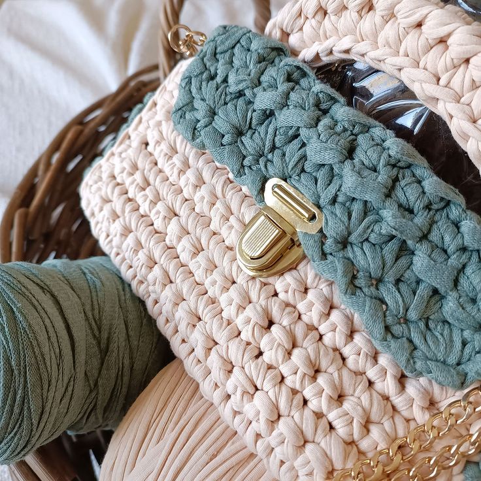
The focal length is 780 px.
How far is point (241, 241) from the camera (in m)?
0.347
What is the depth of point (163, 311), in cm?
36.9
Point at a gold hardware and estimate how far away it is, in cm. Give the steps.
Location: (277, 231)
Edges: (252, 275), (299, 193)
Size in pixels = √((299 − 252)² + (275 − 193)²) = 95 px
True size ≈ 4.1 cm
Depth = focal length × true size / size in pixels = 780 × 4.1 / 95 = 33.7 cm
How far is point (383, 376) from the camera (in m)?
0.323
